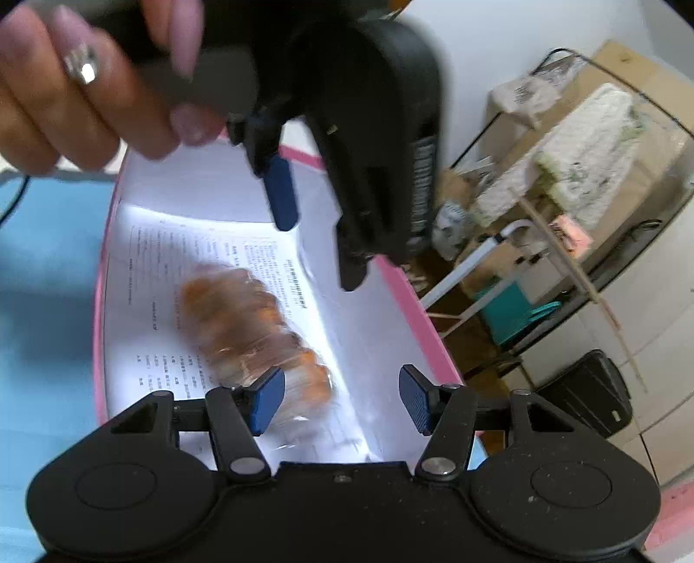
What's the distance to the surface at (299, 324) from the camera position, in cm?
30.3 centimeters.
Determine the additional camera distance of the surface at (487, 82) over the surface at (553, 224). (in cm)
42.9 centimeters.
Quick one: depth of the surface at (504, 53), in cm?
105.8 centimeters.
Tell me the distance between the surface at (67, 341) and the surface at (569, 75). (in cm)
193.9 centimeters.
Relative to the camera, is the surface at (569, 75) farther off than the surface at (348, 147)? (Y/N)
Y.
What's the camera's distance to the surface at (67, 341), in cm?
17.0 centimeters.
